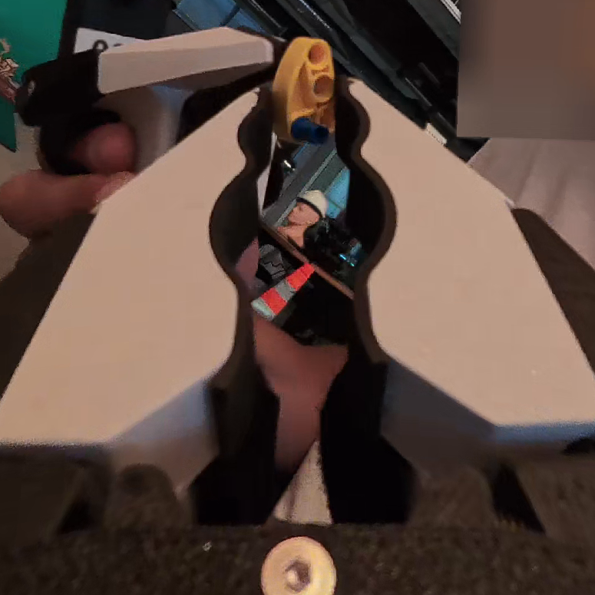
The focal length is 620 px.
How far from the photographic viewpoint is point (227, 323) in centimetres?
8.0

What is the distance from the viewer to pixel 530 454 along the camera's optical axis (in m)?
0.069

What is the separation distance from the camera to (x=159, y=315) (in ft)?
0.264

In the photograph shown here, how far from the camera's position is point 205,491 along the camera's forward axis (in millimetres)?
312

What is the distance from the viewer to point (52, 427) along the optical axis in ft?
0.231

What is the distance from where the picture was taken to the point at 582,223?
1.003 ft

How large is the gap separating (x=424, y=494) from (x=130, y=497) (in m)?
0.028

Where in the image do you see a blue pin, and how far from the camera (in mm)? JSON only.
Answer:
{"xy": [309, 130], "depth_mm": 136}

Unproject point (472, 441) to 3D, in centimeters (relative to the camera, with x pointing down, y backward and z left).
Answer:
(1.4, -7.0, -1.9)

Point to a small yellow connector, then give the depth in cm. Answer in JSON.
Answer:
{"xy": [303, 77], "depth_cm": 13.1}

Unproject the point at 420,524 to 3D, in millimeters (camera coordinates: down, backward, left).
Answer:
(18, -59, -11)

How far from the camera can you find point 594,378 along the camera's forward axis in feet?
0.241

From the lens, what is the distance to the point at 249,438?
0.362 m
